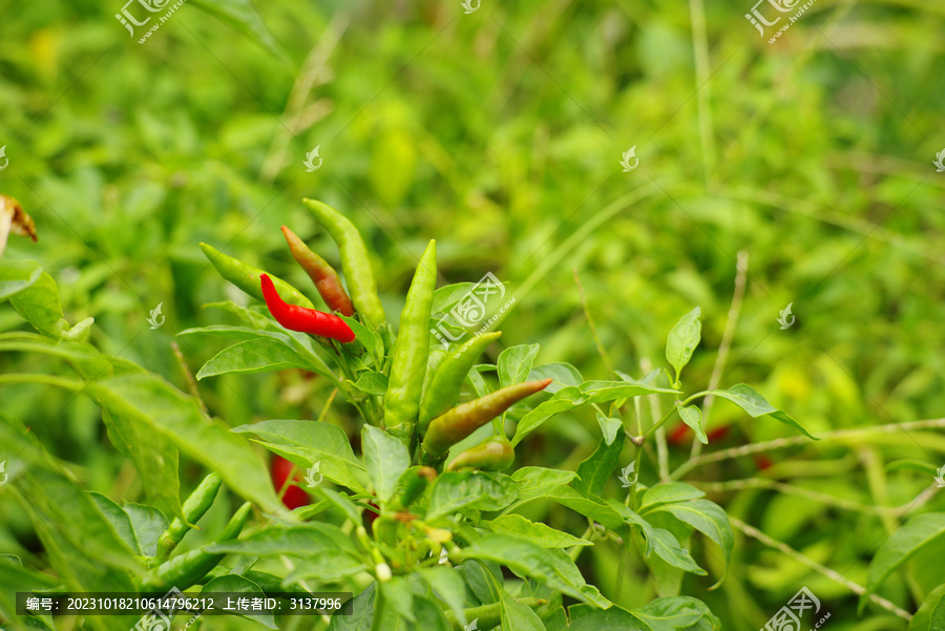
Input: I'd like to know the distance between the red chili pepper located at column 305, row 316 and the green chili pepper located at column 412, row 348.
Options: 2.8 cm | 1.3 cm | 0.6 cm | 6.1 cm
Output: 2.8 cm
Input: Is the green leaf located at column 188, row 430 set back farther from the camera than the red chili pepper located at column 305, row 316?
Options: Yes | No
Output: No
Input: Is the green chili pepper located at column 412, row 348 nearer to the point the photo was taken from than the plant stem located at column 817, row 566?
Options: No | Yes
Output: Yes
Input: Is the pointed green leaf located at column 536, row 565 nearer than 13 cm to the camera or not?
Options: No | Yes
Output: No
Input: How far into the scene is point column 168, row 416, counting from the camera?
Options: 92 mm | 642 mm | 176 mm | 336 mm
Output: 176 mm
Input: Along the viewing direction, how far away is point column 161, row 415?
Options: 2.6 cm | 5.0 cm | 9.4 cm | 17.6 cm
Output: 17.6 cm
